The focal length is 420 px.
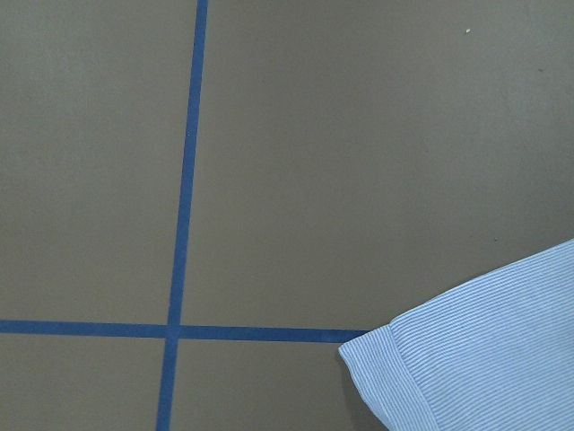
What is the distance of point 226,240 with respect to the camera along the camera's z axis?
33.8 cm

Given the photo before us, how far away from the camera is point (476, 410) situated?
11.97 inches

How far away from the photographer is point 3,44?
1.238 feet

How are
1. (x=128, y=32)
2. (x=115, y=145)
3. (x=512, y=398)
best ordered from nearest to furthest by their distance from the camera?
(x=512, y=398), (x=115, y=145), (x=128, y=32)

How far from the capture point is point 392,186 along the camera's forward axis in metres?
0.351

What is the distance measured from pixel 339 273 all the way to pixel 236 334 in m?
0.094

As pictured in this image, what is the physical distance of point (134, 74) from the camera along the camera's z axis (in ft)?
1.220

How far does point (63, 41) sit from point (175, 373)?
0.309 metres

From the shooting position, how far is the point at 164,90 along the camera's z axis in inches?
14.52

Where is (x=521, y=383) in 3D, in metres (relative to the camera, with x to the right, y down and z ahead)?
(0.176, 0.125, 0.312)

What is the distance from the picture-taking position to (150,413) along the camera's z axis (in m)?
0.307

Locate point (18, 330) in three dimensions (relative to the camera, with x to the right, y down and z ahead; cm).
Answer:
(-20.6, 8.7, 31.9)

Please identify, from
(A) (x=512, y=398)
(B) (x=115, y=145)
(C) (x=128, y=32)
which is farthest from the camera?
(C) (x=128, y=32)

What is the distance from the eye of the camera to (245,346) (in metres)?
0.319

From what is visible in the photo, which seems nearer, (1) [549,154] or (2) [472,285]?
(2) [472,285]

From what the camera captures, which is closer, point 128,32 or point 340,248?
point 340,248

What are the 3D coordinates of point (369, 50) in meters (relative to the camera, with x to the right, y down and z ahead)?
(0.075, -0.153, 0.381)

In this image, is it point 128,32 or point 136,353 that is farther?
point 128,32

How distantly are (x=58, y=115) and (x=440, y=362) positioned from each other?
0.374 metres

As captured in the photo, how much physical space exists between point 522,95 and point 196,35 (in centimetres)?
30.0

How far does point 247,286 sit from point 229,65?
19.8 cm

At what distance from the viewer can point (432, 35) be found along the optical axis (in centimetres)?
38.6

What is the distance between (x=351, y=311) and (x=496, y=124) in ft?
0.684
